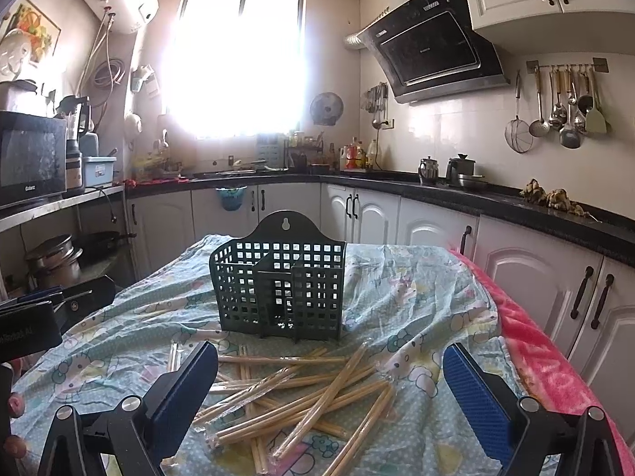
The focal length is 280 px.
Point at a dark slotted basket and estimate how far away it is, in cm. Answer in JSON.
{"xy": [277, 279], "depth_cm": 33.8}
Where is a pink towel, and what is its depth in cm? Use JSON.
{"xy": [545, 370], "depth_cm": 27.8}
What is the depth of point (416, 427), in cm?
22.5
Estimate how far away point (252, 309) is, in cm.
36.1
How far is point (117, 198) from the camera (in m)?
1.215
